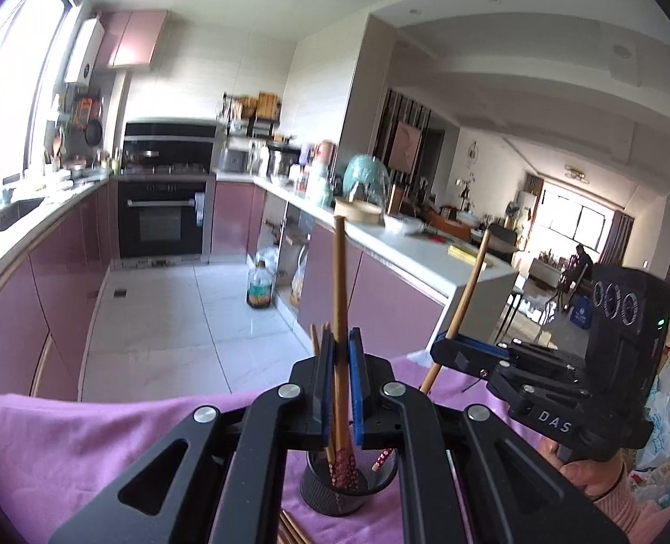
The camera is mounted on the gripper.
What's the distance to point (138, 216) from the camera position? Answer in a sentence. From the viewpoint of this photo, point (138, 216) is 1.71 meters away.
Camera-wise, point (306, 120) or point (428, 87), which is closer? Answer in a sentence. Out of point (306, 120) and point (428, 87), closest to the camera is point (306, 120).
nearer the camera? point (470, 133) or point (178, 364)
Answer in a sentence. Between point (470, 133) and point (178, 364), the one more in the foreground is point (178, 364).
